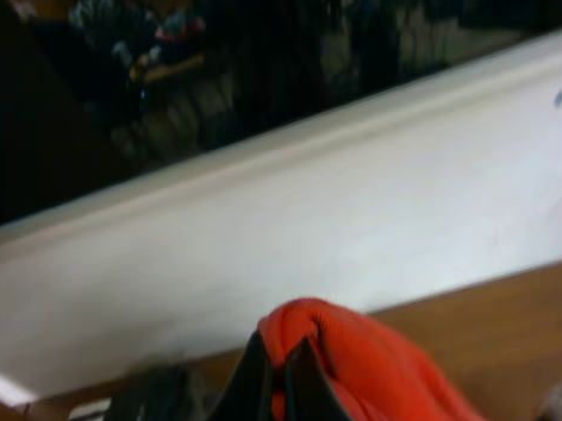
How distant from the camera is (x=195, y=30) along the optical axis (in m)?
2.155

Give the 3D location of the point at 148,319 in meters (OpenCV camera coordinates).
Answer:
(-0.234, 0.192, 0.680)

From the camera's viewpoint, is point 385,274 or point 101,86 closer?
point 385,274

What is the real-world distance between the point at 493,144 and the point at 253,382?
53.9 centimetres

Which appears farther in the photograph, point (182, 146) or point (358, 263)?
point (182, 146)

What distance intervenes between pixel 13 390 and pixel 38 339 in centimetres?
19.4

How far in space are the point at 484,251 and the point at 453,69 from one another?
31.4 centimetres

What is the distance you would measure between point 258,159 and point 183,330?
38.0 cm

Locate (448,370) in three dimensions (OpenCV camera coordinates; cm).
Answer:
(26.1, 25.1, 59.7)

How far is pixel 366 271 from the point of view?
2.118 ft

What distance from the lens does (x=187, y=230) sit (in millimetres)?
561

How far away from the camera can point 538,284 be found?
65.1 cm

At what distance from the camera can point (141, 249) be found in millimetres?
577

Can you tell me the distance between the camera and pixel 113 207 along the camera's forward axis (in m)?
0.538

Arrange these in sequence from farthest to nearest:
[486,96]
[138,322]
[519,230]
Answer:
[138,322], [519,230], [486,96]

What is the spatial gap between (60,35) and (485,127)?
94.31 inches

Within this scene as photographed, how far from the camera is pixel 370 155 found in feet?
1.654

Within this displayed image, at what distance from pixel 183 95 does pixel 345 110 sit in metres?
2.039

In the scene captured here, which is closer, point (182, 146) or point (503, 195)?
point (503, 195)

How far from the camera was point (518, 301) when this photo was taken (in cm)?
64.0

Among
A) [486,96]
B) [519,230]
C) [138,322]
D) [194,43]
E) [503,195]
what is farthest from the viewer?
[194,43]

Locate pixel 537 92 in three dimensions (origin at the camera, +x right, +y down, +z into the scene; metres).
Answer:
(0.314, -0.145, 0.467)

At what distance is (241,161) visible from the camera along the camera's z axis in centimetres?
51.0
